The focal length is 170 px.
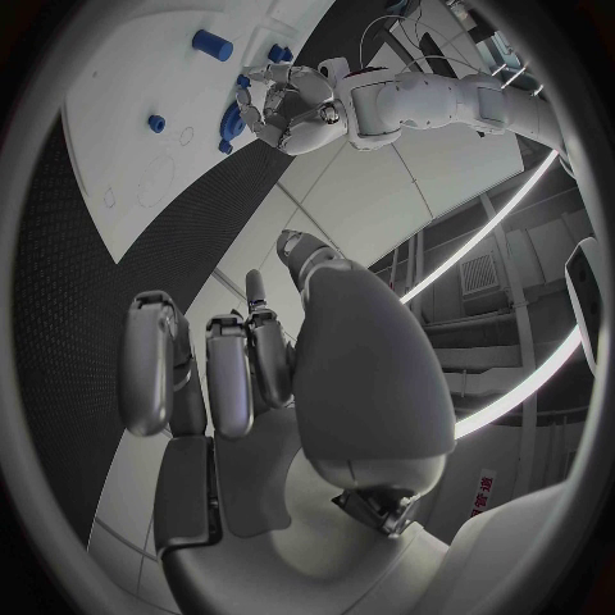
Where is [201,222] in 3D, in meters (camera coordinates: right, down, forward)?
(-0.272, -0.181, 0.393)

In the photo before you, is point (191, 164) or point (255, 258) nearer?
point (191, 164)

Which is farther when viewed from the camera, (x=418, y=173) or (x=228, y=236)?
(x=418, y=173)

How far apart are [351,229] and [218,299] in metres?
1.269

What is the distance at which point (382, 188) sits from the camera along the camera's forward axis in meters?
1.311

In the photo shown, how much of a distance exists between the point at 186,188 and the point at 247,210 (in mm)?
653

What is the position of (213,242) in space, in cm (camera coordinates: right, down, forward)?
(-34.9, -19.8, 59.6)

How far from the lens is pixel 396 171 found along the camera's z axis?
3.940 feet

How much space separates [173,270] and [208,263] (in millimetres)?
332

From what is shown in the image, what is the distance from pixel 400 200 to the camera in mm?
1330

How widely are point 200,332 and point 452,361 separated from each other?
2.910 m

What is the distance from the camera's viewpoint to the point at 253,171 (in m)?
0.516

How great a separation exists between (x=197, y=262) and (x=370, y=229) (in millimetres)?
1475

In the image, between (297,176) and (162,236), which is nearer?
(162,236)

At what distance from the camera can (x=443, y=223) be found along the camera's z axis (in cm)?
286.4

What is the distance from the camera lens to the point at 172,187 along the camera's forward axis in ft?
0.636

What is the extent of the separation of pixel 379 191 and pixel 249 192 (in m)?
1.226

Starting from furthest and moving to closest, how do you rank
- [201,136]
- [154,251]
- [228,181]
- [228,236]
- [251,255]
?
[251,255]
[228,236]
[228,181]
[154,251]
[201,136]

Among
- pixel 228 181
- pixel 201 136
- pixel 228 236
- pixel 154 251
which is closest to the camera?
pixel 201 136

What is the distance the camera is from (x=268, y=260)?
4.336ft

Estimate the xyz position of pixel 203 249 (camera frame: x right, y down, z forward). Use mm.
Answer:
(-347, -159, 524)

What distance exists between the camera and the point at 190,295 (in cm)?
66.2

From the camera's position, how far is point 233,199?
0.527m
